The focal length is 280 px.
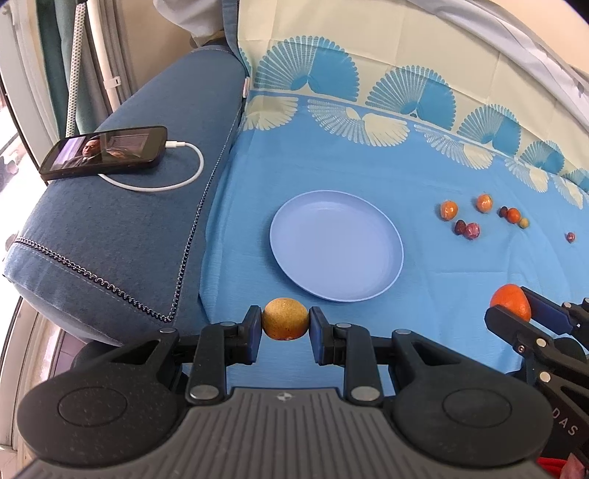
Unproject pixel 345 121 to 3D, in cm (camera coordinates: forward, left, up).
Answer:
(62.9, -14.9, 31.4)

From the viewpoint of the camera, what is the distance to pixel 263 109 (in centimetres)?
62.6

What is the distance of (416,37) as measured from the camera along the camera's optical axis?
1.586ft

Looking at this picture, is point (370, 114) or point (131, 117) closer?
point (131, 117)

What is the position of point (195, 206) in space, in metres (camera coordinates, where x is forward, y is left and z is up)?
(0.359, 0.125, 0.054)

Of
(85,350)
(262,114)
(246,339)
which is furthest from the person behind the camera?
(262,114)

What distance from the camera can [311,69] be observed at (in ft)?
1.893

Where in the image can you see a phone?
[105,153]

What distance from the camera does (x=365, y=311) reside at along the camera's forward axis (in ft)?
1.141

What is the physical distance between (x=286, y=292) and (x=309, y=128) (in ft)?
1.392

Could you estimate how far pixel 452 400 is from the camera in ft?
0.165

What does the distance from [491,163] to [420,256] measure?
19.92 inches

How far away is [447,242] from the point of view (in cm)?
43.4

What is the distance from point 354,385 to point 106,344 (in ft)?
0.968

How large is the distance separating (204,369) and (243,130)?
0.594 m

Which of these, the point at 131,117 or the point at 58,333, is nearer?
the point at 131,117

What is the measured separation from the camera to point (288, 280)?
365 millimetres

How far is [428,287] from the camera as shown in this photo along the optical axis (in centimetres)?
37.5
